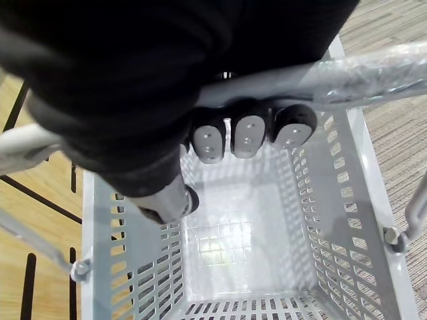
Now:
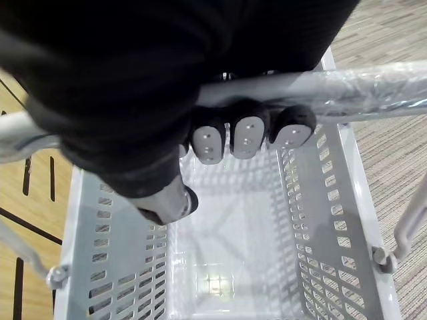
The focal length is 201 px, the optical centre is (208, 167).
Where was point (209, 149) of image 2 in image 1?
[209, 148]
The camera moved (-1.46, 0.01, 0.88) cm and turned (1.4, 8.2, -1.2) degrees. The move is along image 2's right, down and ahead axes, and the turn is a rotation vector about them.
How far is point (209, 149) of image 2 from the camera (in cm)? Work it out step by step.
In image 1: (209, 148)
Lens distortion: small
With the camera's turn undone = (209, 148) rotated by (-1.4, -8.2, 1.2) degrees = (180, 153)
Shift in x = 180 − 209 = -29 px
Pixels from centre = 180 − 208 = -28 px
Depth = (focal length × move right − pixels from centre × move ahead) ÷ shift = (201 × (-1.46) − (-28) × 0.88) ÷ (-29) = (-293.46 − (-24.64)) ÷ (-29) = -268.82 ÷ (-29) = 9.3 cm
